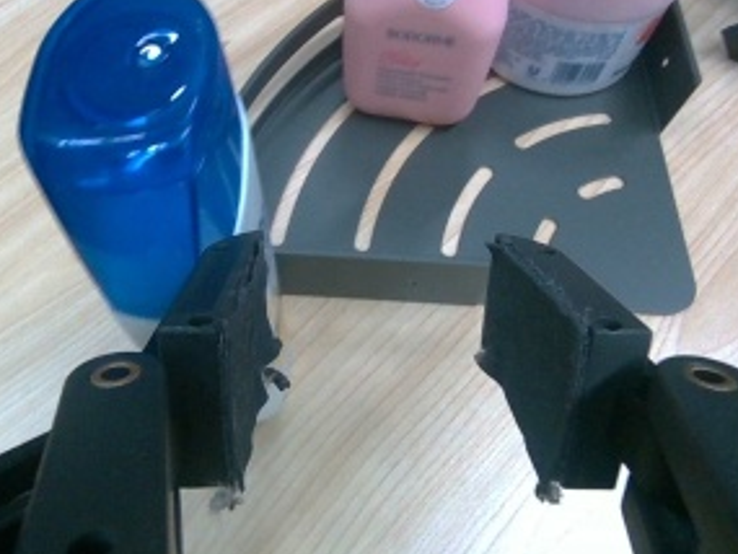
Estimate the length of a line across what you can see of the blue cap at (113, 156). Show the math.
True size ≈ 3.6 cm
Edges: (38, 179), (239, 118)
Size in the image = √((239 - 38)² + (179 - 118)²) = 210 px
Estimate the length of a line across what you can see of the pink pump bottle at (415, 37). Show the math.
True size ≈ 6.8 cm
Edges: (343, 37), (498, 37)
Size in the image = 498 - 343 = 155 px
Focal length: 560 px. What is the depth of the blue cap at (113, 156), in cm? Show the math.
Distance = focal length × true size / size in the image = 560 × 3.6 / 210 = 9.6 cm
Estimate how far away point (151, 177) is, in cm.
9.0
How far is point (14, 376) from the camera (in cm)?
23.9
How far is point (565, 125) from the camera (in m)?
0.296
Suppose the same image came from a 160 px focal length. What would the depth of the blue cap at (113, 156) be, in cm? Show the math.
Distance = focal length × true size / size in the image = 160 × 3.6 / 210 = 2.7 cm
